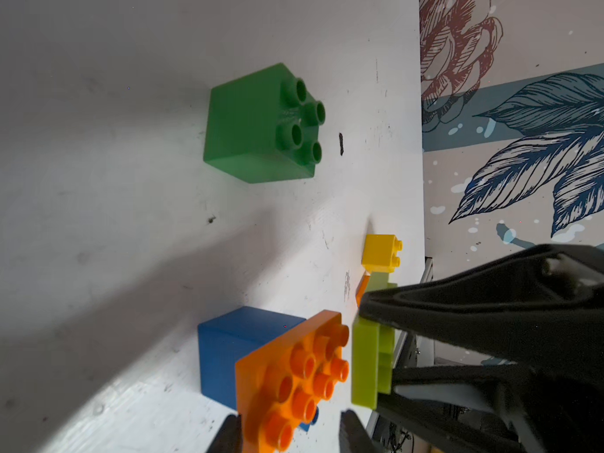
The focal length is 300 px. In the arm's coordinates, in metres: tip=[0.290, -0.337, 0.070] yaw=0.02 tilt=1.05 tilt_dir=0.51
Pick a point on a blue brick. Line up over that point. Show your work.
Blue brick: pixel (234, 351)
Where the gripper would land: (273, 418)
Gap right in the image: about 0.011 m, after correcting for the viewing angle (in raw pixels, the point is left of the landing spot)
Gap up in the image: about 0.013 m
Image right, in the arm's axes = (cos(yaw), sin(yaw)) = (cos(0.02), sin(0.02)) = (1.000, 0.020)
Image up, in the arm's axes = (-sin(yaw), cos(yaw)) = (-0.020, 1.000)
Move = gap right * image right + gap up * image up = 0.011 * (1.000, 0.020) + 0.013 * (-0.020, 1.000) = (0.011, 0.013) m
New position = tip + move = (0.290, -0.337) + (0.011, 0.013) = (0.301, -0.324) m
Length of the move = sqrt(0.011^2 + 0.013^2) = 0.017 m
Lined up already (within 0.02 m)? 0.017 < 0.02, so yes
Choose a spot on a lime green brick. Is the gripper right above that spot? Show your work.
Lime green brick: pixel (363, 373)
Where the gripper would land: (273, 418)
Gap right in the image: about 0.024 m
Gap up in the image: about 0.011 m
Image right, in the arm's axes = (cos(yaw), sin(yaw)) = (cos(0.02), sin(0.02)) = (1.000, 0.020)
Image up, in the arm's axes = (-sin(yaw), cos(yaw)) = (-0.020, 1.000)
Move = gap right * image right + gap up * image up = 0.024 * (1.000, 0.020) + 0.011 * (-0.020, 1.000) = (0.024, 0.011) m
New position = tip + move = (0.290, -0.337) + (0.024, 0.011) = (0.314, -0.326) m
Length of the move = sqrt(0.024^2 + 0.011^2) = 0.026 m
Lined up (within 0.02 m)? 0.026 >= 0.02, so no
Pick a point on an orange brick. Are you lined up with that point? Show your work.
Orange brick: pixel (288, 387)
Where the gripper would land: (273, 418)
Gap right in the image: about 0.009 m
Gap up in the image: about 0.007 m
Image right, in the arm's axes = (cos(yaw), sin(yaw)) = (cos(0.02), sin(0.02)) = (1.000, 0.020)
Image up, in the arm's axes = (-sin(yaw), cos(yaw)) = (-0.020, 1.000)
Move = gap right * image right + gap up * image up = 0.009 * (1.000, 0.020) + 0.007 * (-0.020, 1.000) = (0.009, 0.007) m
New position = tip + move = (0.290, -0.337) + (0.009, 0.007) = (0.299, -0.330) m
Length of the move = sqrt(0.009^2 + 0.007^2) = 0.011 m
Lined up (within 0.02 m)? 0.011 < 0.02, so yes
